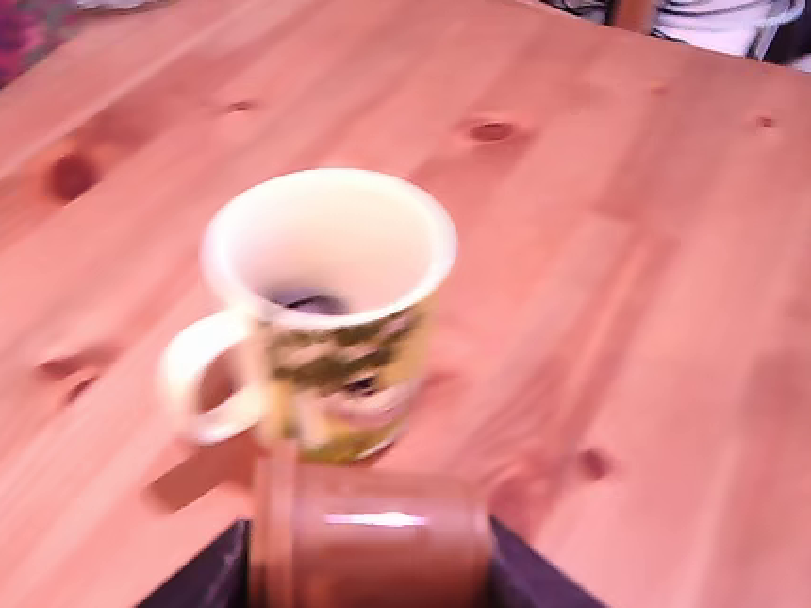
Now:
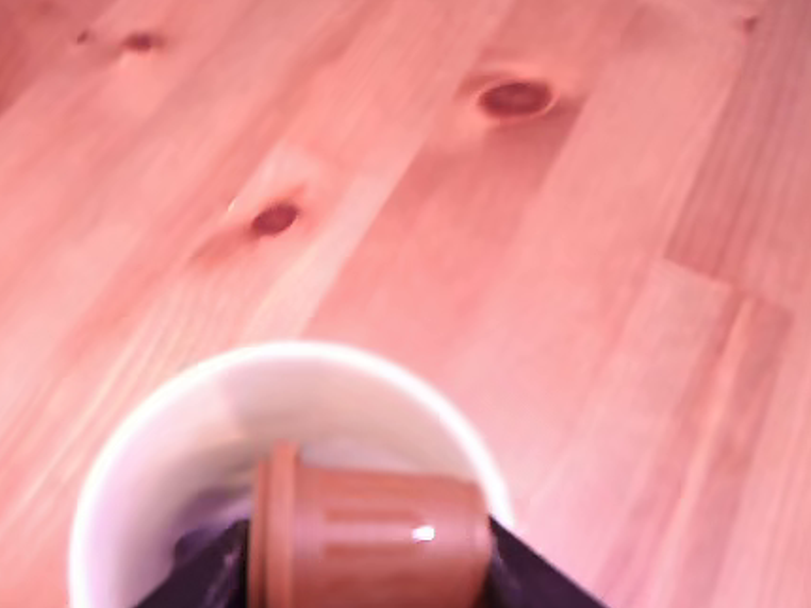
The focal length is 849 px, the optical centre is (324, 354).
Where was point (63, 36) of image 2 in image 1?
[190, 104]
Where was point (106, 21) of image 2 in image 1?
[218, 96]
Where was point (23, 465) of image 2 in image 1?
[161, 311]
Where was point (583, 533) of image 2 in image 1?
[527, 349]
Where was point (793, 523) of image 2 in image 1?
[672, 346]
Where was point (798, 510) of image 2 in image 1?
[677, 340]
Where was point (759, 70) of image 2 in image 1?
[664, 115]
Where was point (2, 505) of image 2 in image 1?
[148, 329]
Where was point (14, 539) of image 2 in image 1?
[155, 345]
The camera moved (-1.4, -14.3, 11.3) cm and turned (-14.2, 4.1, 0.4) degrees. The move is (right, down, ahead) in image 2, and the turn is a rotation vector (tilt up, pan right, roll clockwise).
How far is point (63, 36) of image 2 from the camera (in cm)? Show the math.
Match in image 1: (190, 104)
Lens distortion: small
Without the rotation = (190, 104) rotated by (14.2, -4.1, -0.4) degrees = (104, -153)
Parallax in y = -153 - 36 = -189 px
Pixels from centre = -153 - 354 = -507 px
Depth = (focal length · move down - pixels from centre · move ahead) / parallax = (849 · (-14.3) - (-507) · 11.3) / (-189) = (-12140.7 - (-5729.1)) / (-189) = -6411.6 / (-189) = 33.9 cm
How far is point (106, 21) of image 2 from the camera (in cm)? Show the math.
Match in image 1: (218, 96)
Lens distortion: small
Without the rotation = (218, 96) rotated by (14.2, -4.1, -0.4) degrees = (136, -162)
Parallax in y = -162 - 21 = -183 px
Pixels from centre = -162 - 354 = -516 px
Depth = (focal length · move down - pixels from centre · move ahead) / parallax = (849 · (-14.3) - (-516) · 11.3) / (-183) = (-12140.7 - (-5830.8)) / (-183) = -6309.9 / (-183) = 34.5 cm
